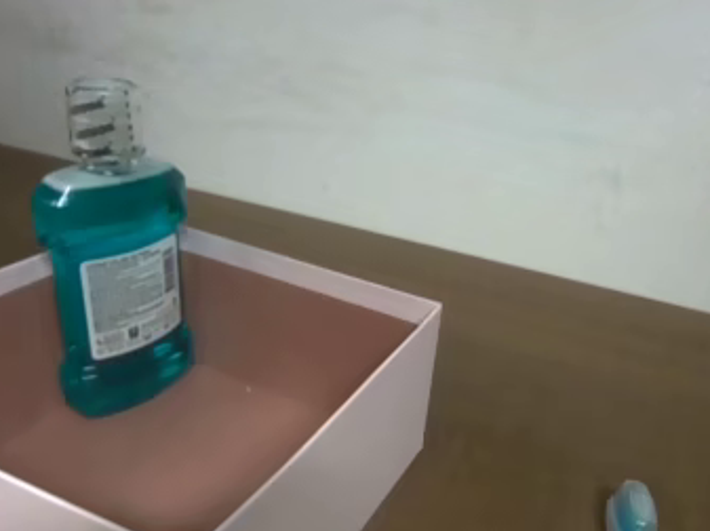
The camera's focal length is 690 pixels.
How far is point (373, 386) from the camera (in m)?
0.282
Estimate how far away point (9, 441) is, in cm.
35.3
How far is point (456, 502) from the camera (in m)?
0.353
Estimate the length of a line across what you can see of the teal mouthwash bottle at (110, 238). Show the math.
Real span ≈ 17.3 cm
Endpoints: (102, 79), (119, 410)
Span in the image = √((119 - 102)² + (410 - 79)²) = 331 px
